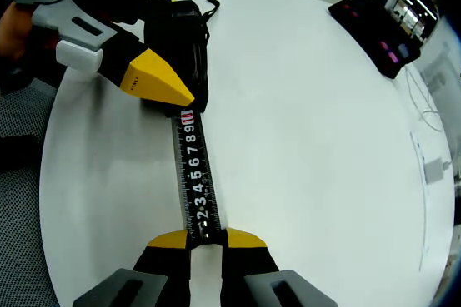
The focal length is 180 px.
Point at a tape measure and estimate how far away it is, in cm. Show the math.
Position in the image: (197, 188)
Endpoints: (178, 180), (211, 175)
Size in pixels = √((211 − 178)² + (180 − 175)²) = 33 px
Actual size ≈ 2.3 cm
Distance = focal length × actual size / size in pixels = 180 × 2.3 / 33 = 12.5 cm
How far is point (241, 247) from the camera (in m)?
0.078
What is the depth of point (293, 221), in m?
0.124
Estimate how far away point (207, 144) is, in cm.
15.0
